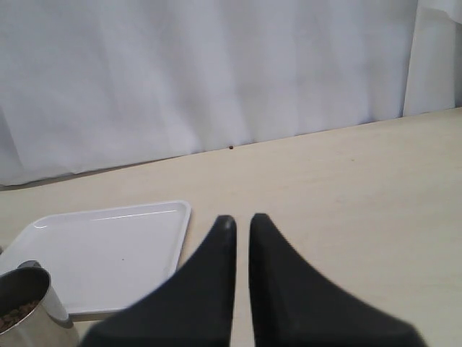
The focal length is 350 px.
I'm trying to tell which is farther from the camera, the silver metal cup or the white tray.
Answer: The white tray
